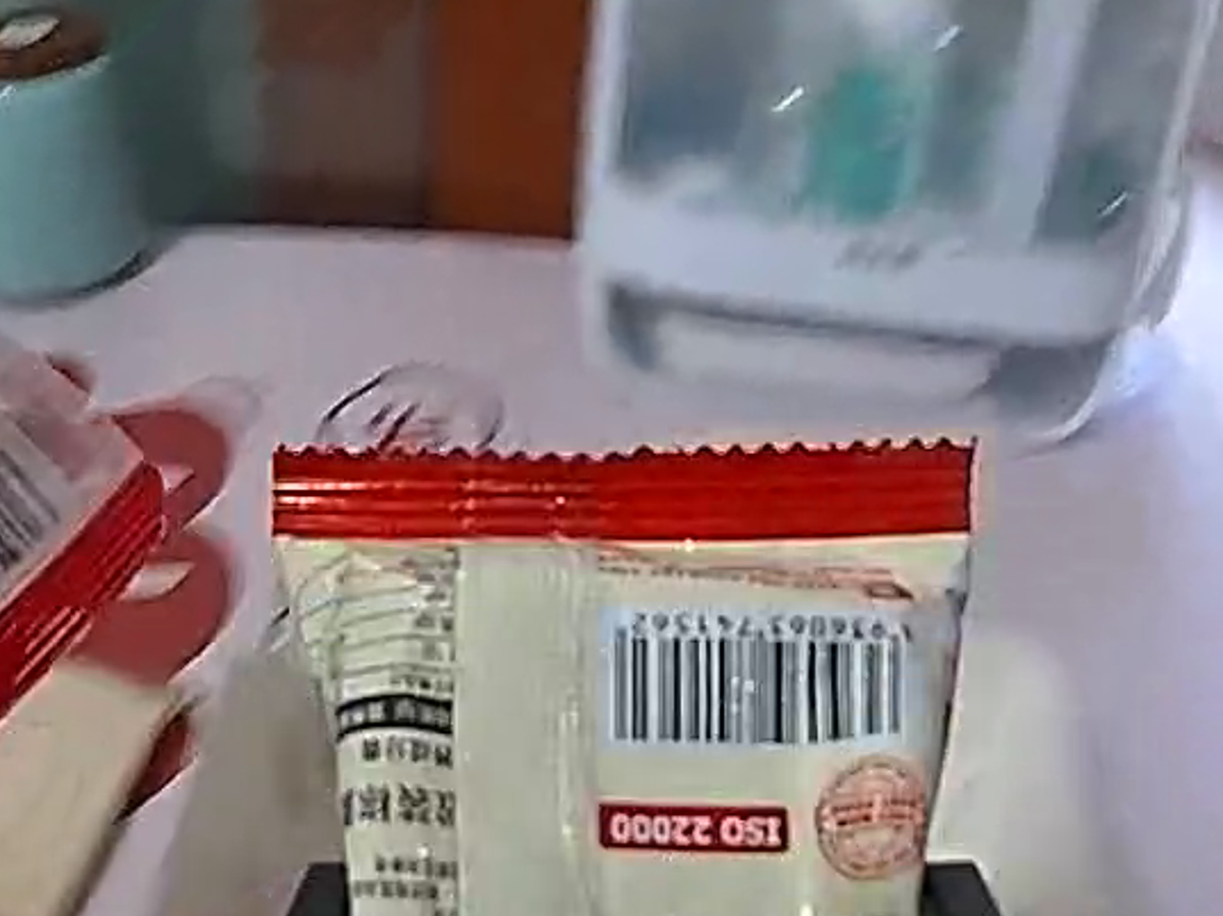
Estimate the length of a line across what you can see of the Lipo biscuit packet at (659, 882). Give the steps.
True size ≈ 4.5 cm
Opposite edges: (349, 886), (918, 880)
Size in the image = √((918 - 349)² + (886 - 880)²) = 569 px
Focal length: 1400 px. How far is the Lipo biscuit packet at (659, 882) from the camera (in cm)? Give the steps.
Depth = focal length · true size / size in the image = 1400 · 4.5 / 569 = 11.1 cm
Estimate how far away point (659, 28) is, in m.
0.521
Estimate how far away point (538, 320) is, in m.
0.680
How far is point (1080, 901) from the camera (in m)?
0.342
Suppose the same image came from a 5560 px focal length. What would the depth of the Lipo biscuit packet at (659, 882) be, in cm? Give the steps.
Depth = focal length · true size / size in the image = 5560 · 4.5 / 569 = 44.0 cm
